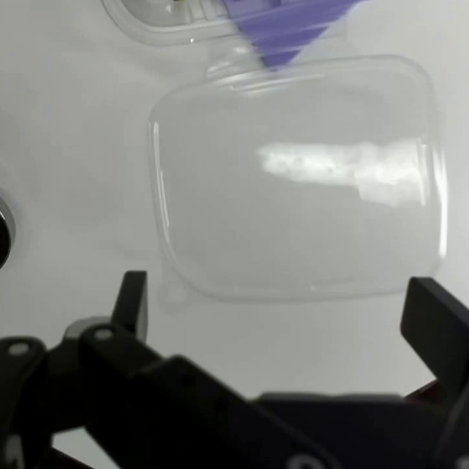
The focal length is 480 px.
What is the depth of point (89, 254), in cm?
41.1
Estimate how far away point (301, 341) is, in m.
0.473
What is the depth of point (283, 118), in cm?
35.5
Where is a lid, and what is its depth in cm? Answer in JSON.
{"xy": [300, 181], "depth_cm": 38.3}
